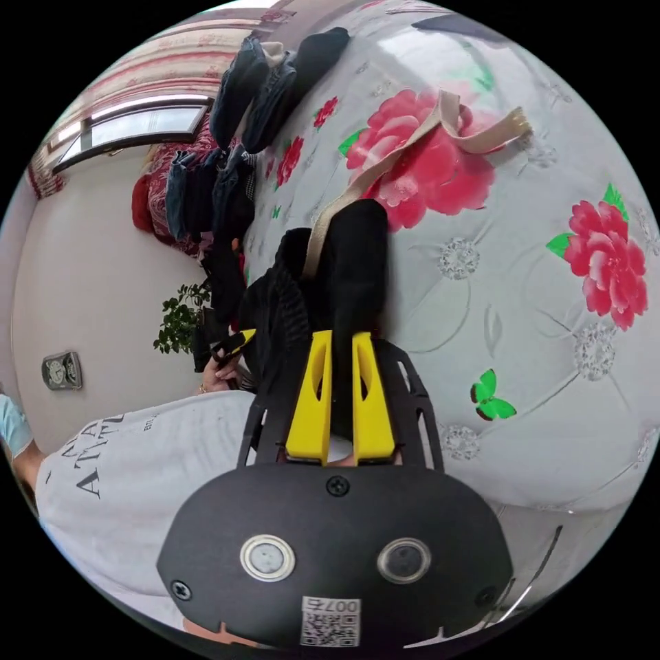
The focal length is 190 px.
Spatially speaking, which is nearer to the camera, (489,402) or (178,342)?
(489,402)

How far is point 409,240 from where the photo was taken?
0.142 metres

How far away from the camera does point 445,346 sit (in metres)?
0.127

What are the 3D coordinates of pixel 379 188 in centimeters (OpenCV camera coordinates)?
(5.1, -14.7, 15.7)

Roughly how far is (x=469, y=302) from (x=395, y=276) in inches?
2.69

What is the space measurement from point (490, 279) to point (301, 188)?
342 millimetres

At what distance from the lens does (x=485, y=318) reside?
0.333 feet

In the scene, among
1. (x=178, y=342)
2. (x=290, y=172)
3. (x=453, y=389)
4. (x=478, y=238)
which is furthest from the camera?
(x=178, y=342)

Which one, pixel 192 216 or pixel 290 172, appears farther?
pixel 192 216

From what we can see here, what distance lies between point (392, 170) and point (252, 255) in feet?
1.847

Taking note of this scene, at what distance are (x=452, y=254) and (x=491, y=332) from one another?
0.062m

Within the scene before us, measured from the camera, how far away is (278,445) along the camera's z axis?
0.060 m

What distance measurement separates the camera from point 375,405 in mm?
72

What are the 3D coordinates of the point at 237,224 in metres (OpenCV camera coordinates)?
(-0.360, -0.434, 0.634)

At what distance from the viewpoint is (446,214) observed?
0.111 m

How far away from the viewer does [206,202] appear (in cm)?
55.3

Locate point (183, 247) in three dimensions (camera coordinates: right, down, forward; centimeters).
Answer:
(-111.3, -67.1, 113.2)

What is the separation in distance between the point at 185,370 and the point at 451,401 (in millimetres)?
1529

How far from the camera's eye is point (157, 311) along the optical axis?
1.045m

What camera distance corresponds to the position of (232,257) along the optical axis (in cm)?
68.5

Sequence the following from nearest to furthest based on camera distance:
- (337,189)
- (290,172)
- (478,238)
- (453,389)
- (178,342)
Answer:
(478,238) → (453,389) → (337,189) → (290,172) → (178,342)

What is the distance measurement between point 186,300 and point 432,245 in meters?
1.220

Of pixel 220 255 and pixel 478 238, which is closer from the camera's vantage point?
pixel 478 238
